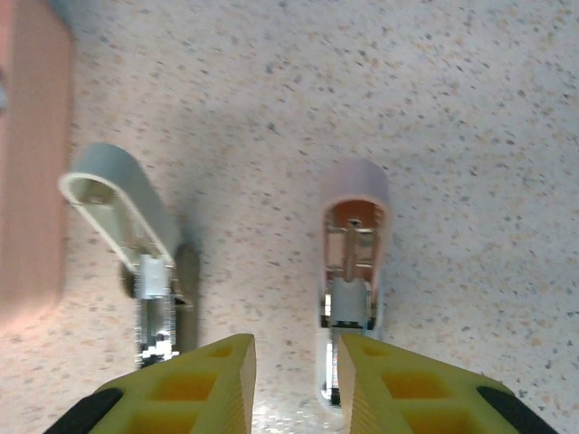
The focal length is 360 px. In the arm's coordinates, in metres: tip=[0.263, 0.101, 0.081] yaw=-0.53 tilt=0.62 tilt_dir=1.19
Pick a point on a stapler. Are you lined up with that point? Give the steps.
Stapler: at (356, 212)
Spot straight below the gripper: (312, 318)
Offset right in the image ≈ 0.017 m
Offset up in the image ≈ 0.038 m
Image right, in the arm's axes = (cos(yaw), sin(yaw)) = (cos(-0.53), sin(-0.53)) = (0.863, -0.506)
Image up, in the arm's axes = (-sin(yaw), cos(yaw)) = (0.506, 0.863)
Move = offset right × image right + offset up × image up = 0.017 × (0.863, -0.506) + 0.038 × (0.506, 0.863) = (0.034, 0.024) m
New position = tip + move = (0.263, 0.101) + (0.034, 0.024) = (0.297, 0.125) m
Distance to move = √(0.034² + 0.024²) = 0.042 m
Lined up (within 0.02 m)? 0.042 ≥ 0.02, so no
